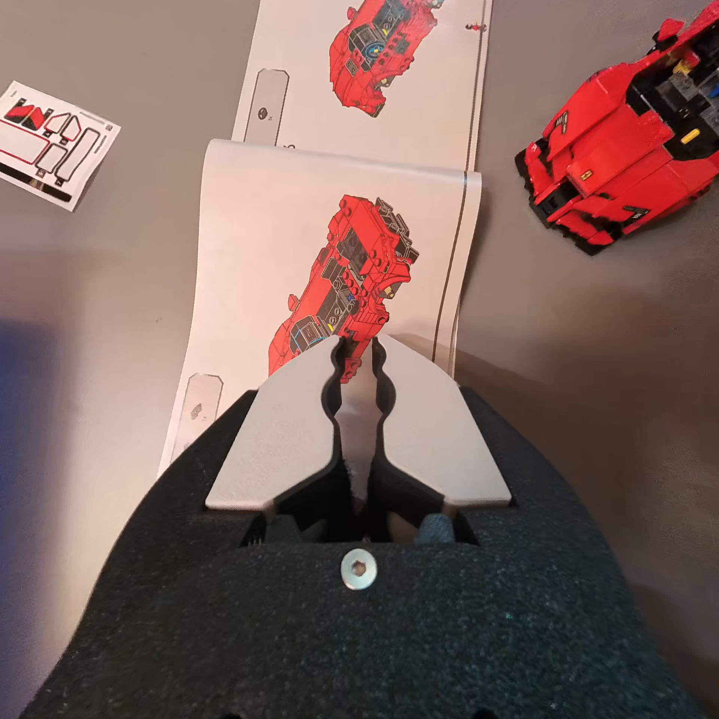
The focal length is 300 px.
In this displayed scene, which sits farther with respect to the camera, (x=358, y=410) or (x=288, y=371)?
(x=358, y=410)

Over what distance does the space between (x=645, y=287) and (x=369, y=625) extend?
0.194m

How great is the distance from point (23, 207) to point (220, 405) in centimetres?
14.9

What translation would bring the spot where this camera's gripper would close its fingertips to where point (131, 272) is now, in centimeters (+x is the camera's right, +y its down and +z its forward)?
(-11.7, -3.6, 1.0)

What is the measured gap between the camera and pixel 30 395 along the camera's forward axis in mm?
149

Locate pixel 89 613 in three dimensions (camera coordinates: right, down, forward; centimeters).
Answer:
(-4.4, 4.1, 4.9)

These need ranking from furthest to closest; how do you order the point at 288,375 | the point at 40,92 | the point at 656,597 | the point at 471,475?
the point at 40,92, the point at 656,597, the point at 288,375, the point at 471,475

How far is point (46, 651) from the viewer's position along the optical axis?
0.138m

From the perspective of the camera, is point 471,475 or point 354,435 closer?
point 471,475

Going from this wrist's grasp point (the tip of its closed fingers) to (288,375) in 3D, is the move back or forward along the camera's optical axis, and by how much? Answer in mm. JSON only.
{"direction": "back", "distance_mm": 43}

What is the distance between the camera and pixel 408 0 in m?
0.166

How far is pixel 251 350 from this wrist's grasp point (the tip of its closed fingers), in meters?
0.054

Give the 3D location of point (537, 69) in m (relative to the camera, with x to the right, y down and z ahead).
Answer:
(0.096, -0.157, 0.163)

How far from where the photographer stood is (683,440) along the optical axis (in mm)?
145

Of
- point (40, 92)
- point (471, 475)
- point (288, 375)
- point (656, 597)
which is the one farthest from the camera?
point (40, 92)

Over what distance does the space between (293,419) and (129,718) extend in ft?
0.182

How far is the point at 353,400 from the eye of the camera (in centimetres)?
14.6

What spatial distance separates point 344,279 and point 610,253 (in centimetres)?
13.6

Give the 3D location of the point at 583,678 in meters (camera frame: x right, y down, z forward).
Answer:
(0.029, 0.041, 0.039)

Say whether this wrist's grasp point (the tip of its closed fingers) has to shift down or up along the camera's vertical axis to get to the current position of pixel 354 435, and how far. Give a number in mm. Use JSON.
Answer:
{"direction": "down", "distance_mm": 45}

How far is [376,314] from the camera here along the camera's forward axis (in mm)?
147

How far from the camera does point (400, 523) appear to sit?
142 millimetres

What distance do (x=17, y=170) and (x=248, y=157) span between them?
12.7 cm

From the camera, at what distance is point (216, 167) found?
14.8 centimetres

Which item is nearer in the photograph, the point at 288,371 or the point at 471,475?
the point at 471,475

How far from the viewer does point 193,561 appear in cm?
5.5

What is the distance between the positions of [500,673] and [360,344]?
0.119 m
